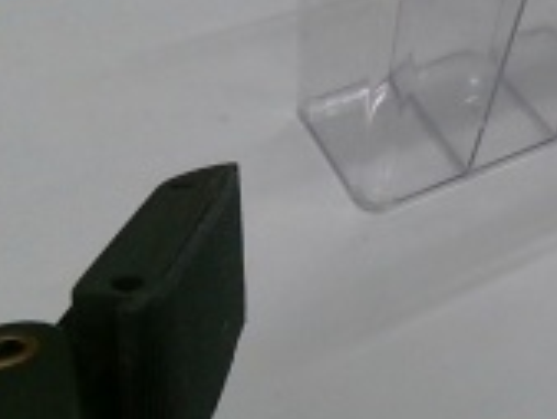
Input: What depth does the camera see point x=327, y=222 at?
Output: Maybe 247 mm.
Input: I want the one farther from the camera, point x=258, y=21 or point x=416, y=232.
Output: I'd go with point x=258, y=21.
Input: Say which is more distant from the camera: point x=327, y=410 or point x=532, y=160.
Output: My answer is point x=532, y=160.
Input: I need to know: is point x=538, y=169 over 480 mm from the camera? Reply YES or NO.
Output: NO
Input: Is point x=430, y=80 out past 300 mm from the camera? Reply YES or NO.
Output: NO
